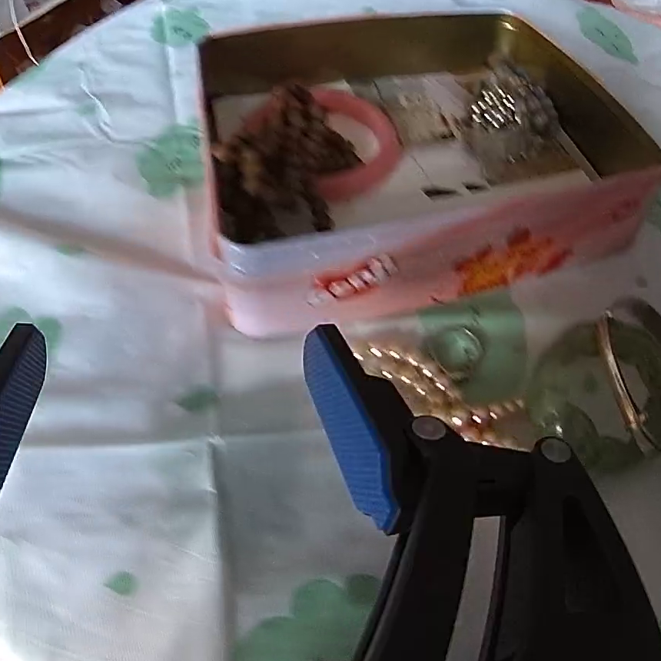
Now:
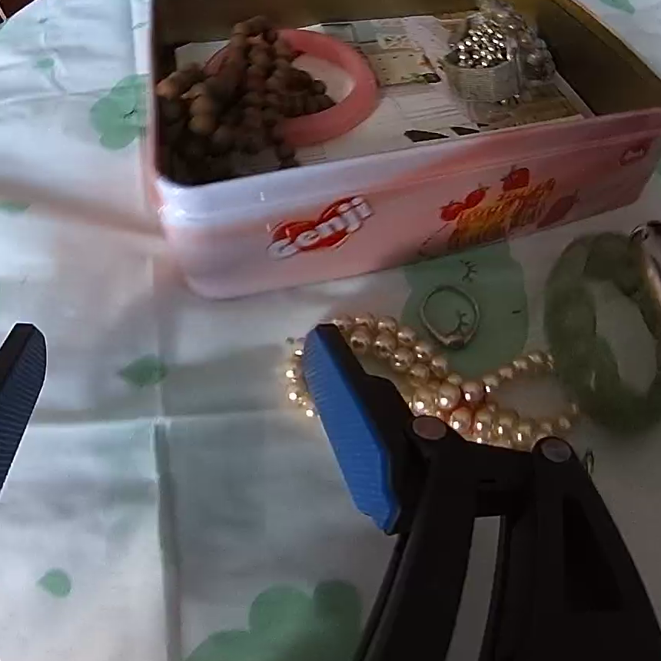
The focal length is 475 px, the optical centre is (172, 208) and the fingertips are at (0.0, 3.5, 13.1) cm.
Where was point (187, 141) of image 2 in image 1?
[237, 200]
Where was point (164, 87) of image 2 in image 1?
[220, 150]
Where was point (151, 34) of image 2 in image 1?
[199, 94]
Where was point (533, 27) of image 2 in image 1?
[541, 86]
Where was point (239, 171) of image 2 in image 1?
[281, 227]
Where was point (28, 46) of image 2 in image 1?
[71, 90]
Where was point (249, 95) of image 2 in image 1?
[290, 157]
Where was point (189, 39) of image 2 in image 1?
[225, 92]
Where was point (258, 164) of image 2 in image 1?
[297, 220]
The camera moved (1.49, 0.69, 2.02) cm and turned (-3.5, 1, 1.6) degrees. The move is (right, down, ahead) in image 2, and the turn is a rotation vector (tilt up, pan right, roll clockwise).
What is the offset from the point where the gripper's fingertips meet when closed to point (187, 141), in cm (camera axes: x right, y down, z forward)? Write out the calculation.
In image 1: (237, 200)
Lens distortion: small
Corrected for the turn = (237, 200) rotated by (3.5, -1, -1.6) degrees = (228, 169)
Parallax in x = 228 - 187 = 41 px
Pixels from centre = 228 - 172 = 56 px
Depth = (focal length * move right - pixels from centre * move ahead) / parallax = (475 * 1.49 - 56 * 2.02) / 41 = (707.75 - 113.12) / 41 = 594.63 / 41 = 14.5 cm
Right of the camera = (x - centre x) * depth / focal length = (187 - 172) * 14.5 / 475 = 0.5 cm
Down from the camera = (y - centre y) * depth / focal length = (141 - 208) * 14.5 / 475 = -2.0 cm
From the fingertips = (right, down, depth) - fingertips = (0.5, -2.0, 14.5) - (0.0, 3.5, 13.1) = (0.5, -5.5, 1.4) cm
Between the fingers? no
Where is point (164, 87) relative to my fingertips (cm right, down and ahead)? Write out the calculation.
In image 1: (220, 150)
Lens distortion: small
Corrected for the turn = (220, 150) rotated by (3.5, -1, -1.6) degrees = (210, 119)
Parallax in x = 210 - 164 = 46 px
Pixels from centre = 210 - 172 = 38 px
Depth = (focal length * move right - pixels from centre * move ahead) / parallax = (475 * 1.49 - 38 * 2.02) / 46 = (707.75 - 76.76) / 46 = 630.99 / 46 = 13.7 cm
Right of the camera = (x - centre x) * depth / focal length = (164 - 172) * 13.7 / 475 = -0.2 cm
Down from the camera = (y - centre y) * depth / focal length = (87 - 208) * 13.7 / 475 = -3.5 cm
From the fingertips = (right, down, depth) - fingertips = (-0.2, -3.5, 13.7) - (0.0, 3.5, 13.1) = (-0.2, -7.0, 0.6) cm
Between the fingers? no
